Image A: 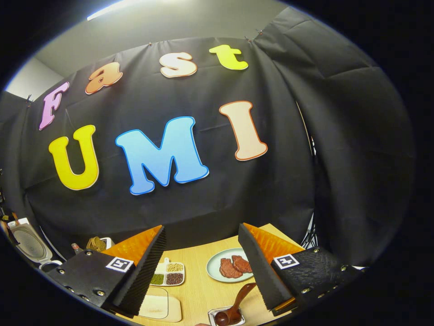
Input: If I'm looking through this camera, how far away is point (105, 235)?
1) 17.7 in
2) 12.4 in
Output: 1)
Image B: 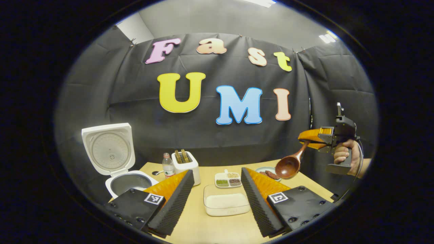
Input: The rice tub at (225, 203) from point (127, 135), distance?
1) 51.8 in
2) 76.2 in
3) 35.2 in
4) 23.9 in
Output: 4)
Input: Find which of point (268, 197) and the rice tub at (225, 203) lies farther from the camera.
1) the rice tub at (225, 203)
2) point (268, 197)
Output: 1)
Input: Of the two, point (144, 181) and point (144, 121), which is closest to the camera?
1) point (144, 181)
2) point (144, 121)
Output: 1)
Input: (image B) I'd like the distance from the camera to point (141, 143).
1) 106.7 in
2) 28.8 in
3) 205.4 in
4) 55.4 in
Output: 2)
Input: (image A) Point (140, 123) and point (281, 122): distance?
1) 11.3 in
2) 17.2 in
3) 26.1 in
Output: 3)
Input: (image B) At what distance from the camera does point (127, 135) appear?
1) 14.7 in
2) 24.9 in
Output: 1)
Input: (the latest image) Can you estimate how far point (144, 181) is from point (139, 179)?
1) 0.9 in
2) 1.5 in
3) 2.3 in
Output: 2)
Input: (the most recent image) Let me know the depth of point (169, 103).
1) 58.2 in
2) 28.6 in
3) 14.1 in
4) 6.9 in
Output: 2)
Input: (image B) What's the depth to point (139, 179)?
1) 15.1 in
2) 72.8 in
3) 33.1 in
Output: 1)
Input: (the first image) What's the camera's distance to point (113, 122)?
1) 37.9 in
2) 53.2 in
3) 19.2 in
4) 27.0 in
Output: 3)
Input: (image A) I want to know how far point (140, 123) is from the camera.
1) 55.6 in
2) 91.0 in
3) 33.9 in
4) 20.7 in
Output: 4)
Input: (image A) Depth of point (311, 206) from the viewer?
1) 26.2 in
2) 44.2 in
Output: 1)
